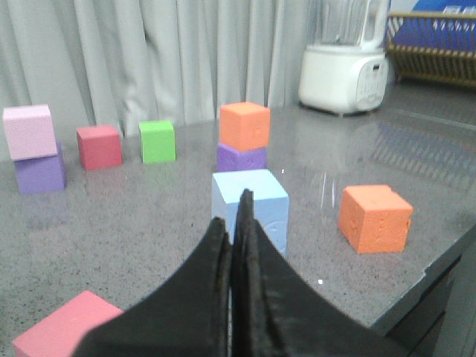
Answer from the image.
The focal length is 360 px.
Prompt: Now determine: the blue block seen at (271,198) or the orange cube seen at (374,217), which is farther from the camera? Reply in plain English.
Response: That would be the orange cube.

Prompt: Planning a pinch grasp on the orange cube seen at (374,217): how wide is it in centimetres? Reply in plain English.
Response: 8.6 cm or so.

